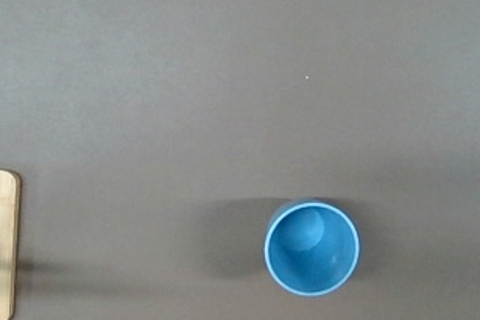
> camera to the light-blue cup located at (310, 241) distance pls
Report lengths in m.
approx. 0.595 metres
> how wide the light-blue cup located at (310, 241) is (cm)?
approx. 8.9 centimetres
